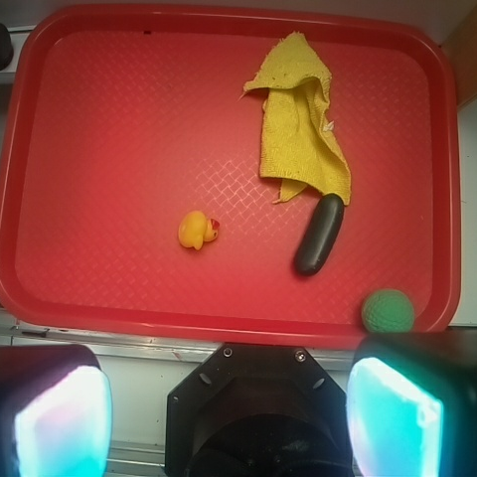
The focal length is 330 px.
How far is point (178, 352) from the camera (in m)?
0.282
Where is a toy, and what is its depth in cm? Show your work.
Location: (198, 231)
Edge pixels: (178, 230), (218, 230)
Span in the image = 218 - 178 = 40 px
Real span: about 3.3 cm
Depth = focal length * real span / span in the image = 330 * 3.3 / 40 = 27.2 cm
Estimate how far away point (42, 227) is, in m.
0.292
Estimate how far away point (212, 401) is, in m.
0.246
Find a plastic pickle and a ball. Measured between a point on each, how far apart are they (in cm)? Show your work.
Plastic pickle: at (319, 234), depth: about 27.0 cm
Ball: at (386, 311), depth: about 25.8 cm
Offset across the image: about 8.0 cm
Depth offset = 27.0 - 25.8 = 1.2 cm
Straight-line distance = sqrt(offset across the image^2 + depth offset^2) = sqrt(8.0^2 + 1.2^2) = 8.1 cm
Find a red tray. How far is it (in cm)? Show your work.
Location: (95, 149)
Edge pixels: (1, 159), (458, 190)
Span in the image = sqrt((458 - 1)^2 + (190 - 159)^2) = 458 px
Real span: about 40.5 cm
Depth = focal length * real span / span in the image = 330 * 40.5 / 458 = 29.2 cm
